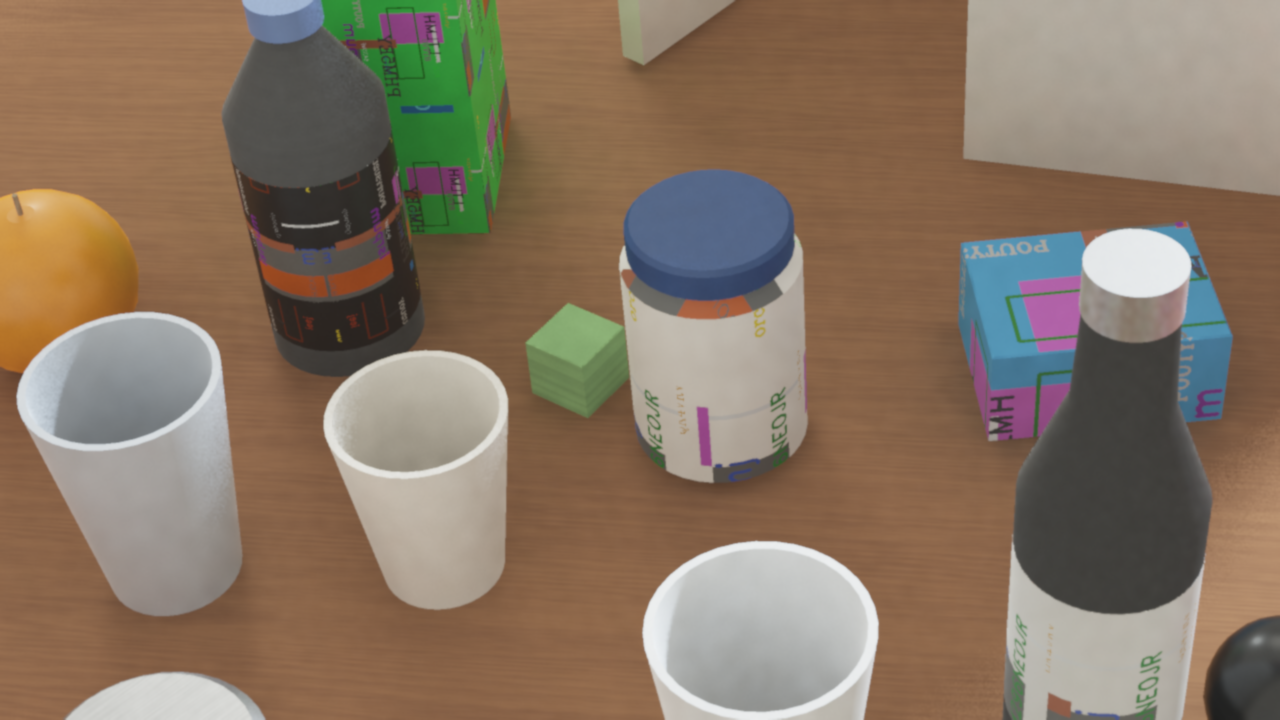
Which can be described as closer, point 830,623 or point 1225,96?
point 830,623

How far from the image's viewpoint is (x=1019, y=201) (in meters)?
1.03

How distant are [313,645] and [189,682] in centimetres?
15.5

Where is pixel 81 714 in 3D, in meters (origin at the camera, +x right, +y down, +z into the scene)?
(-0.173, 0.110, 0.700)

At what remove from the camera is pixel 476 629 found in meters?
0.86

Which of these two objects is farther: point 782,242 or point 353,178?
point 353,178

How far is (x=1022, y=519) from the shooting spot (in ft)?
2.29

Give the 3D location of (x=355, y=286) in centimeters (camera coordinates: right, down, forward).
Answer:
(-11.9, -3.1, 94.2)

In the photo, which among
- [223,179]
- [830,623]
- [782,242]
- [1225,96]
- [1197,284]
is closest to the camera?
[830,623]

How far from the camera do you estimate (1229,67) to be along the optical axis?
0.98 metres

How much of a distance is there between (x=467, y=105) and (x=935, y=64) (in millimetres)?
256

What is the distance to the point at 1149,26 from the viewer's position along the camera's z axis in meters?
0.98

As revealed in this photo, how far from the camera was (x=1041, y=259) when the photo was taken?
0.93 m

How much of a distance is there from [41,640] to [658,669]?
0.29 meters

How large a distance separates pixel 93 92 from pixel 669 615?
0.54 metres

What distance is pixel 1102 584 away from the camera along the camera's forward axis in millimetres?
686

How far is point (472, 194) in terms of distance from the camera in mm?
1024

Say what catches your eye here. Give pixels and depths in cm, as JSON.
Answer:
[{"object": "jar", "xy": [715, 325], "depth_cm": 84.5}]
